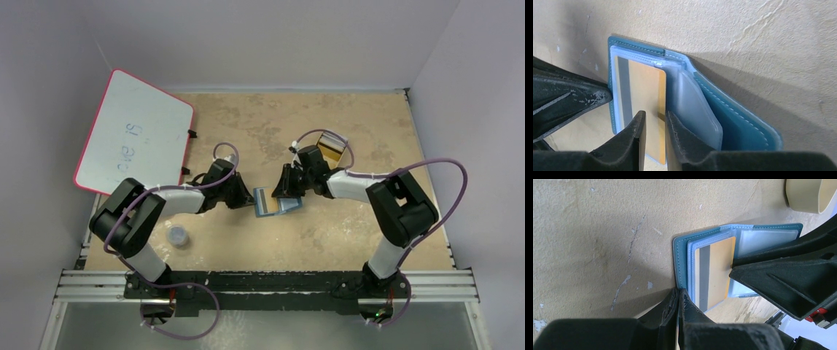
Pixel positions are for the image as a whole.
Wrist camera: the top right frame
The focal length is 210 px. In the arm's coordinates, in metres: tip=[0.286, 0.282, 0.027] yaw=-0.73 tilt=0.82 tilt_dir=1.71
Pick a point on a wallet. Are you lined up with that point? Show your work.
Wallet: at (737, 118)
Where the gripper would land, going straight down: (658, 112)
Gap right in the picture ≈ 0.055 m
Gap up in the picture ≈ 0.014 m (measured in the arm's xy plane; from this camera angle, the point appears below the landing spot)
Picture right, in the arm's axes = (cos(yaw), sin(yaw)) = (cos(-0.73), sin(-0.73)) = (0.745, -0.667)
Picture up, in the arm's axes = (-sin(yaw), cos(yaw)) = (0.667, 0.745)
Move = gap right * picture right + gap up * picture up = 0.055 * (0.745, -0.667) + 0.014 * (0.667, 0.745) = (0.050, -0.026) m
New position = tip + move = (0.286, 0.282) + (0.050, -0.026) = (0.336, 0.256) m
Length of the move = sqrt(0.050^2 + (-0.026)^2) = 0.056 m
Lined up (within 0.02 m)? 0.056 >= 0.02, so no
